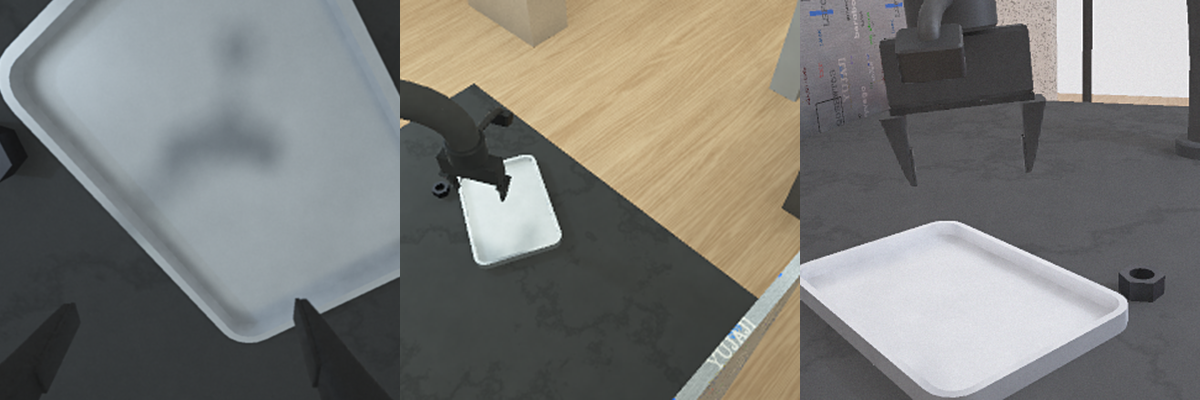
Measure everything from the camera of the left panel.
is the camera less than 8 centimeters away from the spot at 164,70 No
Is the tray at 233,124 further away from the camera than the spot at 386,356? No
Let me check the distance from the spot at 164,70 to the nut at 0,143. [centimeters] 10.6 centimeters
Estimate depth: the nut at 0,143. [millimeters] 195 millimeters
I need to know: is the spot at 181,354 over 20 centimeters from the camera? Yes
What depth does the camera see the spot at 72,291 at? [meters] 0.262 meters
